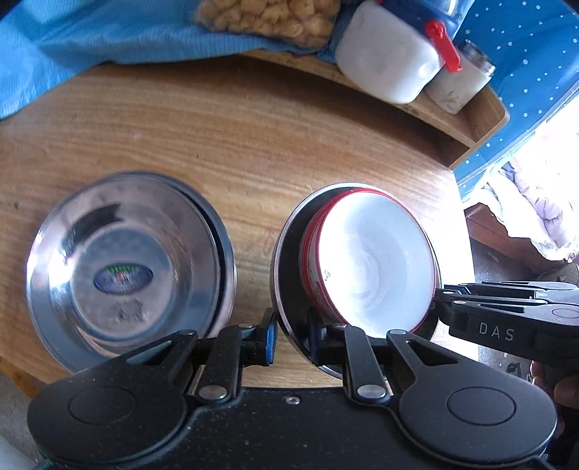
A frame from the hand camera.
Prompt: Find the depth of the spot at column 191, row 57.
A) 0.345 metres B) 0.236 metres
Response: B) 0.236 metres

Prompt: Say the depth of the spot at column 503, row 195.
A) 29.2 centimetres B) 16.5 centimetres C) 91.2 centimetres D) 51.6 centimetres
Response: C) 91.2 centimetres

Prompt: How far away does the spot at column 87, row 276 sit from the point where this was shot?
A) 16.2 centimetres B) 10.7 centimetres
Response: A) 16.2 centimetres

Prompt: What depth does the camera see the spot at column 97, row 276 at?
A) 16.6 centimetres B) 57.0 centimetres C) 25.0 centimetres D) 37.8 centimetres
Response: A) 16.6 centimetres

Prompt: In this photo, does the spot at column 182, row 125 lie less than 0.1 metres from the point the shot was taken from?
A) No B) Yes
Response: A) No

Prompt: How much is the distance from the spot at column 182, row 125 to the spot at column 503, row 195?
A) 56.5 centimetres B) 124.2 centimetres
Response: B) 124.2 centimetres

